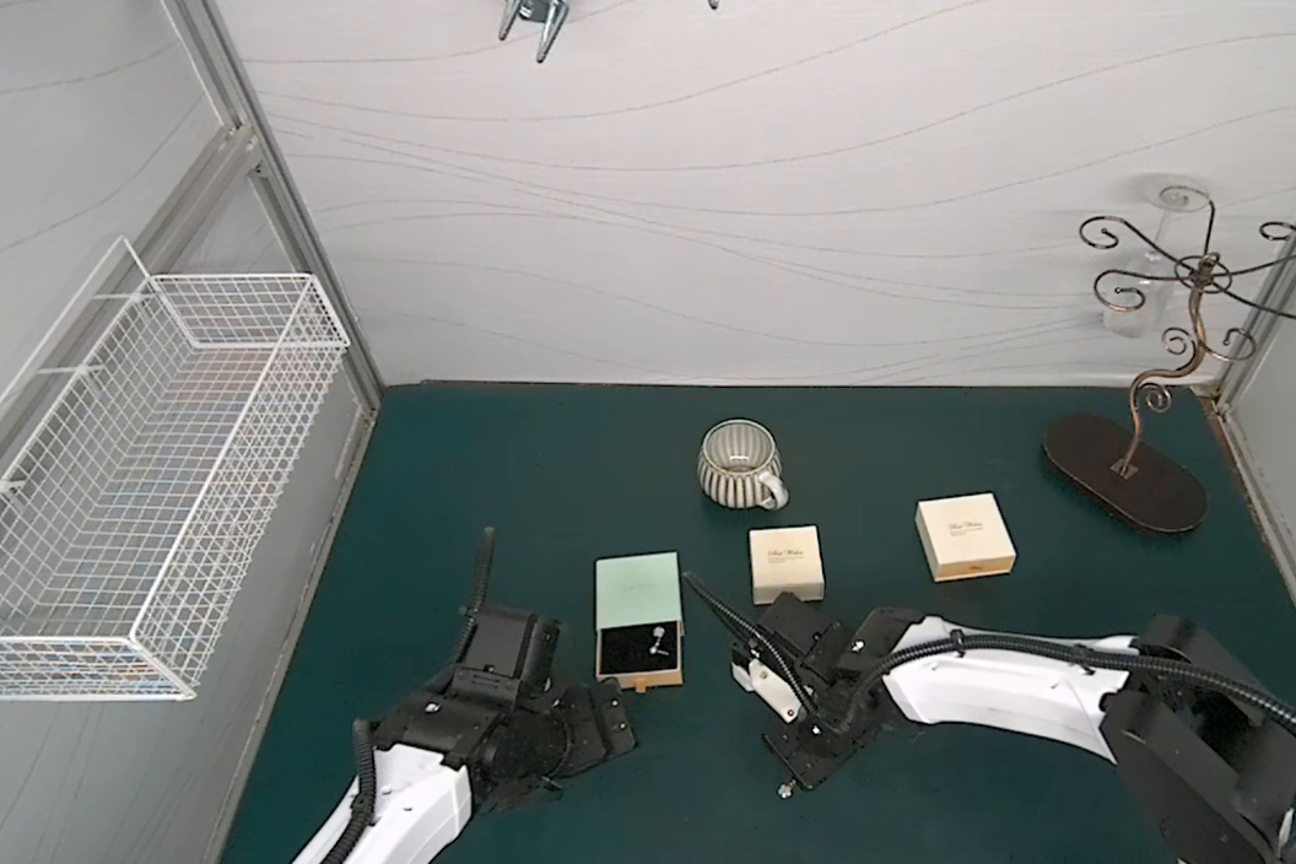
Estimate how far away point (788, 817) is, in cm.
87.2
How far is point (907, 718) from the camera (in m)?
0.661
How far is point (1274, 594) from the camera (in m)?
1.055
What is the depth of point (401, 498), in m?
1.117
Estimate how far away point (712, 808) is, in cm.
87.9
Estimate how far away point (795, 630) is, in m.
0.736
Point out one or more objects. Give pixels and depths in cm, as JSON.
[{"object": "black metal jewelry stand", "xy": [1101, 458], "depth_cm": 113.6}, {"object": "grey ribbed ceramic cup", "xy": [733, 449], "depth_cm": 105.8}]
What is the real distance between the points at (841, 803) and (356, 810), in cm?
49.8
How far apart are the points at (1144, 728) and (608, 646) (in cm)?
61.0
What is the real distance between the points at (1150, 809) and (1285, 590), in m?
0.673
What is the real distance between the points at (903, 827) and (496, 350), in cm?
80.1
